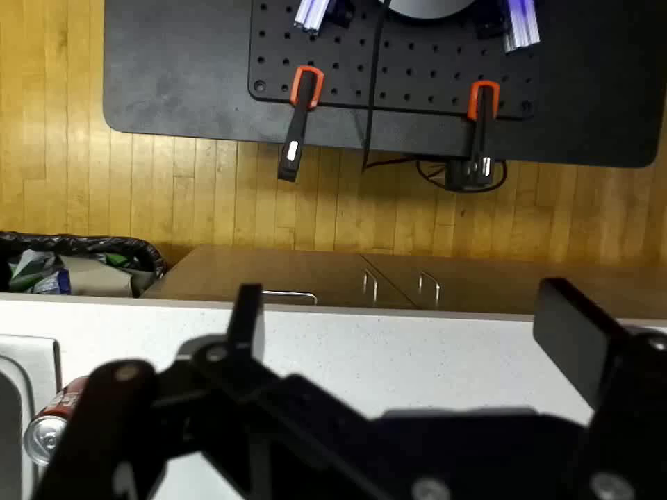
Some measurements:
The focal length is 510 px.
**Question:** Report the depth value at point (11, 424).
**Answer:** 0.578 m

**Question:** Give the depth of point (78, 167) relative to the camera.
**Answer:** 1.413 m

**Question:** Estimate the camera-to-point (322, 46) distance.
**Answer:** 0.521 m

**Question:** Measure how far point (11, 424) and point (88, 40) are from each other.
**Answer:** 1.164 m

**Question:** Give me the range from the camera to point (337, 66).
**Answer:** 0.529 m

